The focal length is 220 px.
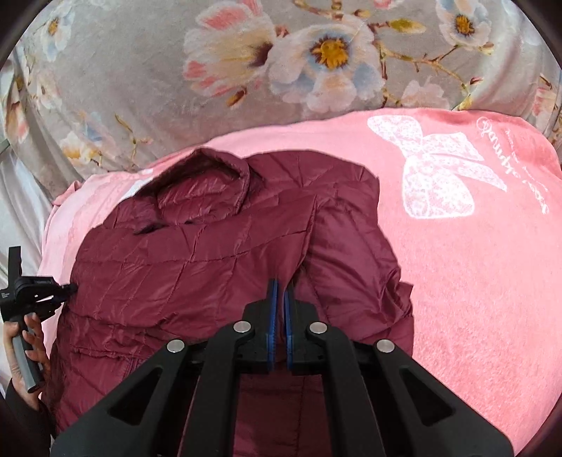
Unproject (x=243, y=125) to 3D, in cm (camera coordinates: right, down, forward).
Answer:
(-8.0, -21.8, 41.7)

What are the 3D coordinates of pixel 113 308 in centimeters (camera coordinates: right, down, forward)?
(-19.2, 9.2, 17.8)

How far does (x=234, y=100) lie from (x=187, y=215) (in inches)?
9.41

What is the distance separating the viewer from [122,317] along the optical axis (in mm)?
170

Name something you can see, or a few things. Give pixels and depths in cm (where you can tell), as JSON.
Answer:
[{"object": "grey floral bedcover", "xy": [245, 77], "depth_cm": 31.2}, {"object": "pink blanket", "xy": [474, 281]}]

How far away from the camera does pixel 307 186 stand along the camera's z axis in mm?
241

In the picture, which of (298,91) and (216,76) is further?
(298,91)

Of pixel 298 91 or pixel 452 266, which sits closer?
pixel 452 266

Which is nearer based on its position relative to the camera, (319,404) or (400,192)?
(319,404)

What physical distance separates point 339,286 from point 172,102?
1.410ft

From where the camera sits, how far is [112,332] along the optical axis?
0.165 m

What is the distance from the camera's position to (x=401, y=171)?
0.852ft

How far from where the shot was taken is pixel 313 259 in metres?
0.180

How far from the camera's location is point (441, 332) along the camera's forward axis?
12.7 centimetres

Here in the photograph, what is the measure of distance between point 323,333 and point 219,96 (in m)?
0.416

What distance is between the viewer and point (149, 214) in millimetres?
315

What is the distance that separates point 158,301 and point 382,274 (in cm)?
20.9

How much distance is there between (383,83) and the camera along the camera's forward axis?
1.037 ft
